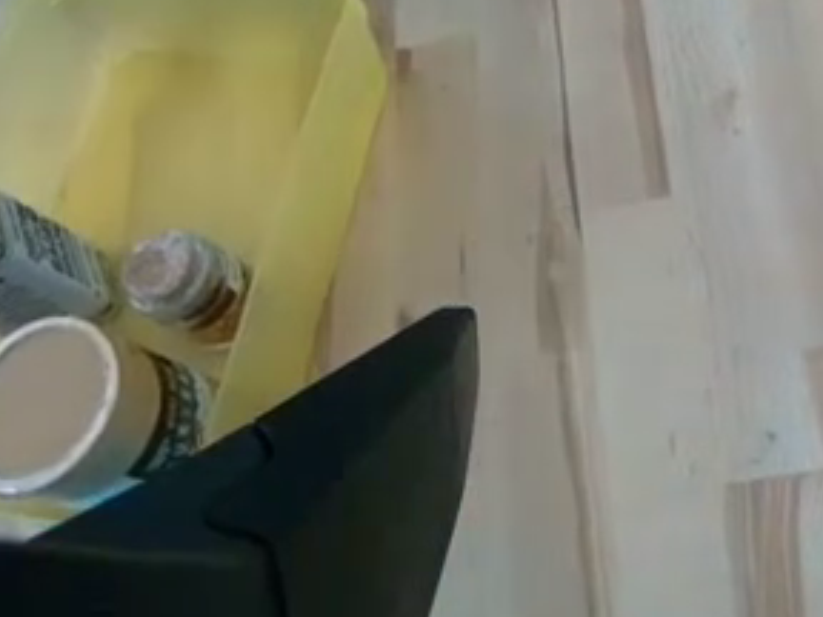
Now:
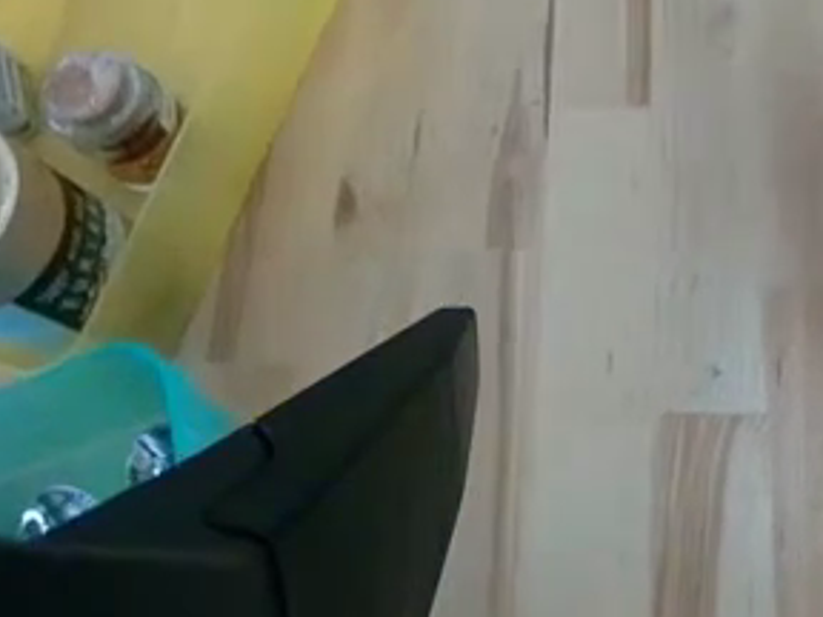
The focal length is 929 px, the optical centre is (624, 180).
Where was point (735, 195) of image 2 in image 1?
[763, 265]
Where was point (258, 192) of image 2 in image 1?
[325, 334]
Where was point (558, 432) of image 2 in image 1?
[634, 517]
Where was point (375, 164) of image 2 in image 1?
[427, 290]
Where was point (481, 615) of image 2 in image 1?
out of view
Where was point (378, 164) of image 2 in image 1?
[430, 290]
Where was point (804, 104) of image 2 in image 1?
[813, 169]
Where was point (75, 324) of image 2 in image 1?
hidden
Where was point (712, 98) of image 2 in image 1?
[727, 178]
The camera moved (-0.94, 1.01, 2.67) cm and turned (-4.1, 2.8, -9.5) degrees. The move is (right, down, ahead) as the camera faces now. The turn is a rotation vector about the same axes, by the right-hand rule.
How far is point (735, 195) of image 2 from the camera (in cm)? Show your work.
In image 1: (763, 265)
Lens distortion: small
Without the rotation = (763, 265) rotated by (4.1, -2.8, 9.5) degrees = (706, 216)
Shift in x = 706 − 735 = -29 px
Pixels from centre = 706 − 624 = 82 px
Depth = (focal length × move right − pixels from centre × move ahead) ÷ shift = (929 × (-0.94) − 82 × 2.67) ÷ (-29) = (-873.26 − 218.94) ÷ (-29) = -1092.2 ÷ (-29) = 37.7 cm
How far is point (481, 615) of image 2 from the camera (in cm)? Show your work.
In image 1: out of view, so can't triangulate
Depth ≈ 32.3 cm
